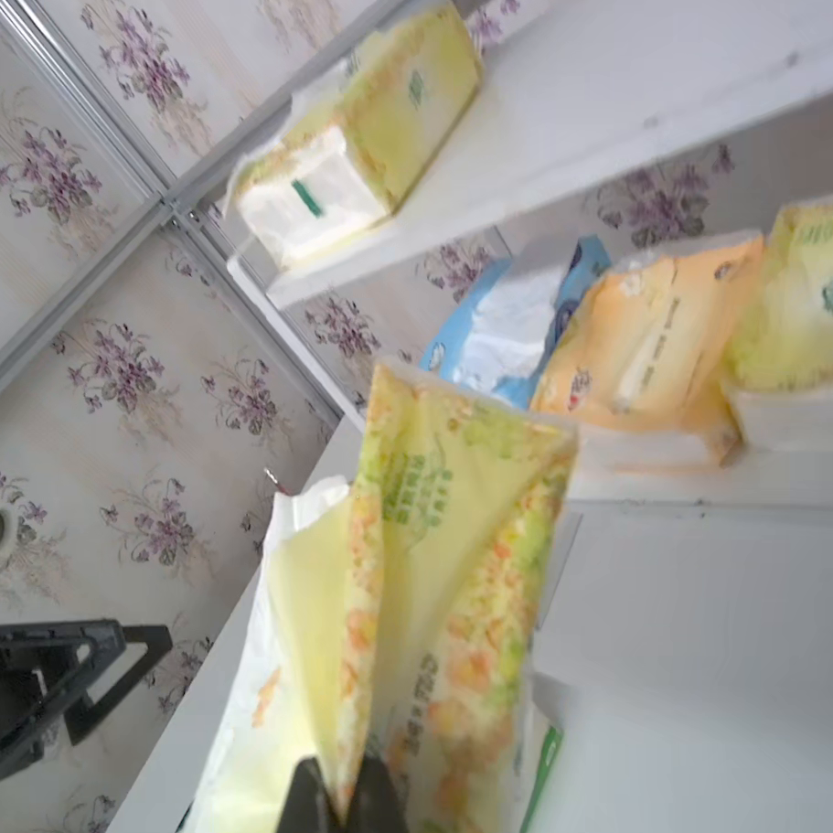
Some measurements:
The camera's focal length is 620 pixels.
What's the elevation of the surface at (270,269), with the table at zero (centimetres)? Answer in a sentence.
Its height is 34.2 cm.
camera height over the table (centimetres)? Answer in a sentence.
The camera is at 41.8 cm.
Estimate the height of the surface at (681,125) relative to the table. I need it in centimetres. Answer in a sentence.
Its height is 33.2 cm.
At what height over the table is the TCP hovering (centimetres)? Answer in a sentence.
I'd estimate 34.2 cm.
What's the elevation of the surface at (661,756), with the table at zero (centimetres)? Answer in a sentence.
It's 0.0 cm up.
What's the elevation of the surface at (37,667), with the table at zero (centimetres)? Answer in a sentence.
It's 30.3 cm up.
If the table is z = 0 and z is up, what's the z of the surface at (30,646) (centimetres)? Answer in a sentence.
It's 31.2 cm up.
